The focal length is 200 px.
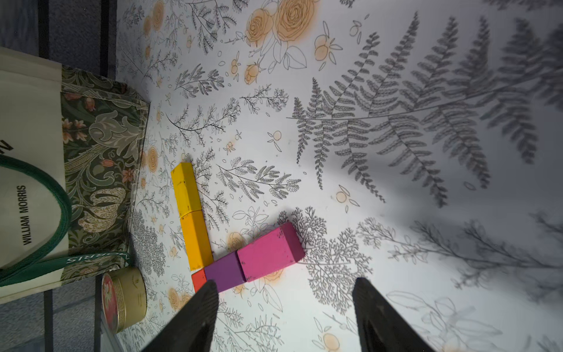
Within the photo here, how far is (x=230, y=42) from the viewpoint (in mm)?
205

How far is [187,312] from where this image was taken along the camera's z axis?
2.90 inches

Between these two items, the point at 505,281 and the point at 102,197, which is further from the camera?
the point at 102,197

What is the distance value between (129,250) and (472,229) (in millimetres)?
521

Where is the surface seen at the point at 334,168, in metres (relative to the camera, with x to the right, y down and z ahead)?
(0.037, -0.006, 0.143)

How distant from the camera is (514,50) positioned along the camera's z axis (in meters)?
0.091

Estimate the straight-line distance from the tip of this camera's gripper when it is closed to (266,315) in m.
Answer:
0.118

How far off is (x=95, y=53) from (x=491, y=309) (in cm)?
69.0

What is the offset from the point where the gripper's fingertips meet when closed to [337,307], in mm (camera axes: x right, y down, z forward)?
(39, 38, 49)

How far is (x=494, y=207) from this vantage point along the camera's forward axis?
96 mm

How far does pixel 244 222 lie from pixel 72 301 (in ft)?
2.006

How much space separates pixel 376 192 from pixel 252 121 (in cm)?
12.3

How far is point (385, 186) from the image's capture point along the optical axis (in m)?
0.124

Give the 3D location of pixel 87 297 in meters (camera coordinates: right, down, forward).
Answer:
(-0.509, 0.290, 0.511)

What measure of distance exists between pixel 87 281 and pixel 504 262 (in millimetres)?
759

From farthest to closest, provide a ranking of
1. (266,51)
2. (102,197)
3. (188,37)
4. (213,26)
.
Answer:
(102,197)
(188,37)
(213,26)
(266,51)

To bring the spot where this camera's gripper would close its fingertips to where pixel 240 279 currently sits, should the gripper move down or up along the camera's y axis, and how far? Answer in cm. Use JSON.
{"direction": "down", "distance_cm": 3.8}

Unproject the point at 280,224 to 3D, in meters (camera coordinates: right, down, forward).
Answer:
(-0.003, 0.035, 0.158)

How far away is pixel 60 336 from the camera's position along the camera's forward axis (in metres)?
0.486

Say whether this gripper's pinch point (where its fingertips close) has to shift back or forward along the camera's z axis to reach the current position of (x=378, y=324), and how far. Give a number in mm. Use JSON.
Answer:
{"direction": "back", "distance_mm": 20}

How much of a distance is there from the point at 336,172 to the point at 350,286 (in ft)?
0.248

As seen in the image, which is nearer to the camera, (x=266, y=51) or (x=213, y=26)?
(x=266, y=51)

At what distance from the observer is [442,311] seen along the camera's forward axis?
0.359ft

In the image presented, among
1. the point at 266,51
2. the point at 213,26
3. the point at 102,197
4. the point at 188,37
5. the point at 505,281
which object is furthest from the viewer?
the point at 102,197

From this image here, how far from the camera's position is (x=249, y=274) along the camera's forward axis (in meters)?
0.176

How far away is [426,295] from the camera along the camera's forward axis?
0.372 ft

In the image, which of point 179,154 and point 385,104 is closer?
point 385,104
